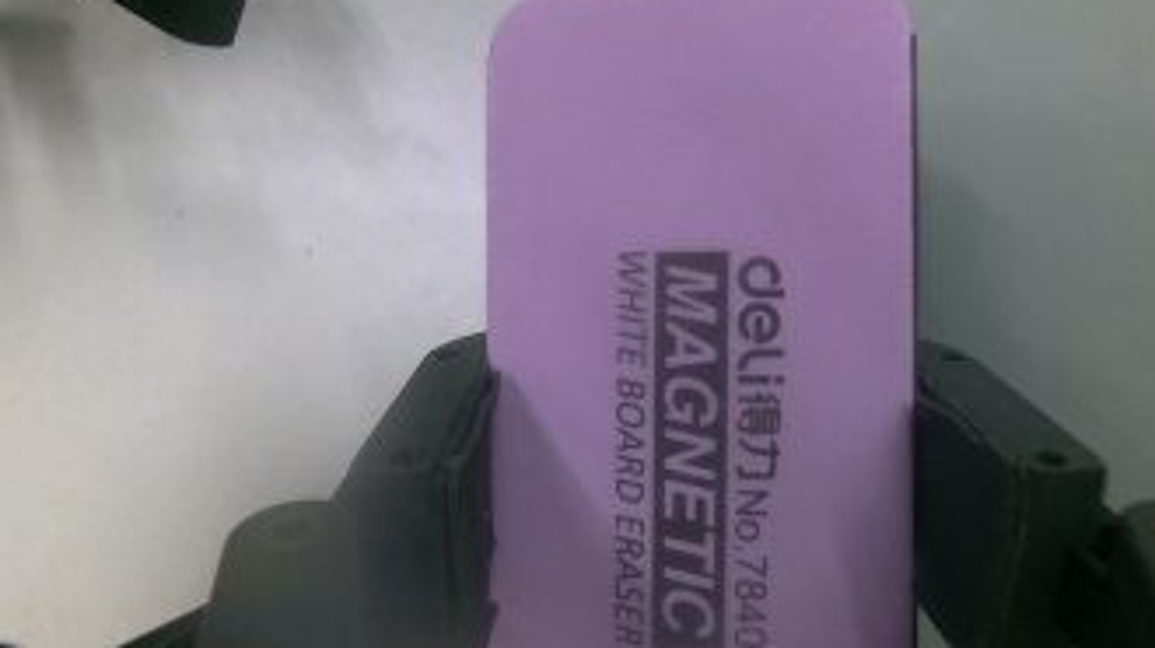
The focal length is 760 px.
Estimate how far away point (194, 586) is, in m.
0.160
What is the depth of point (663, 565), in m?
0.078
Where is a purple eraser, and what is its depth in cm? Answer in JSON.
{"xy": [701, 99], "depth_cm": 7.6}
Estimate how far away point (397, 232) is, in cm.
22.2
